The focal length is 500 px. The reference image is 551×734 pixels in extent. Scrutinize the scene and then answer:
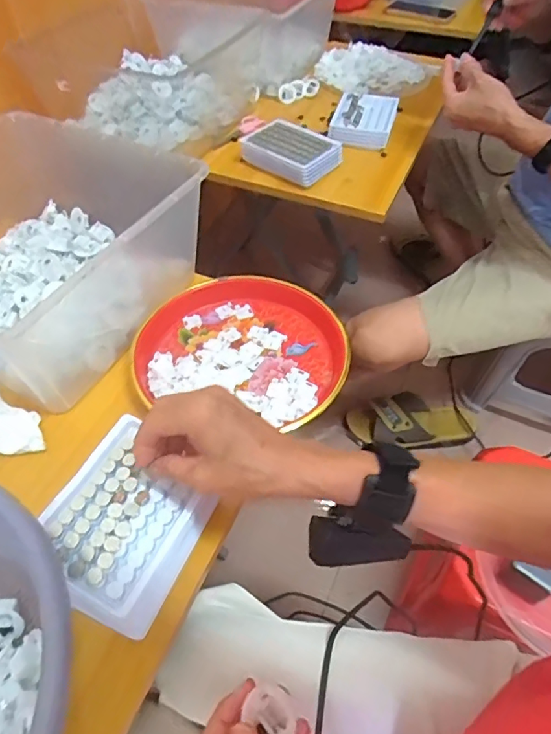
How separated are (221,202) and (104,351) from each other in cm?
57.8

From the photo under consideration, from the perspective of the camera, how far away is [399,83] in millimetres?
952

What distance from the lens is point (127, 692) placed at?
15.26 inches

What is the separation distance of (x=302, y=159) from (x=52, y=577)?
0.64 metres

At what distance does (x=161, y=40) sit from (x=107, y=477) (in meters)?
0.88

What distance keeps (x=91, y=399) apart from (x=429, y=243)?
3.379ft

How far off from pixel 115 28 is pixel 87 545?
2.934 ft

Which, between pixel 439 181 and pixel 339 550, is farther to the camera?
pixel 439 181

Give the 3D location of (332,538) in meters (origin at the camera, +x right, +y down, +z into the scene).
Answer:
(0.041, 0.121, 0.352)

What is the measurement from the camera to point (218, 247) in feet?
3.45

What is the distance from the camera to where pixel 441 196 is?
104.9 cm

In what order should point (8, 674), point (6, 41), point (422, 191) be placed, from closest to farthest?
point (8, 674) → point (6, 41) → point (422, 191)

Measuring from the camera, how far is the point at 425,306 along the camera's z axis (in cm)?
73.5

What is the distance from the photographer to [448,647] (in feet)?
1.43

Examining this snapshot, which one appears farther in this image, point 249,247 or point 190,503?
point 249,247

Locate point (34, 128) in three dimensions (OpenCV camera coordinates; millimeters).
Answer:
(-292, -289, 603)

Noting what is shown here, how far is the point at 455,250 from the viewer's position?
3.677 ft

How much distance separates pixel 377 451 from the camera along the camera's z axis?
34.4cm

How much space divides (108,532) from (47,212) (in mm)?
481

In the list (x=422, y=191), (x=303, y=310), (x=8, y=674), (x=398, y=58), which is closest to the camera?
(x=8, y=674)

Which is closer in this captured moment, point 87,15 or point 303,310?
point 303,310

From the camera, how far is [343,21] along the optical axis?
1.16 m

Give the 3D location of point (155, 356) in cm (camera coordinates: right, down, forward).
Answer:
(-12.7, -1.1, 52.7)
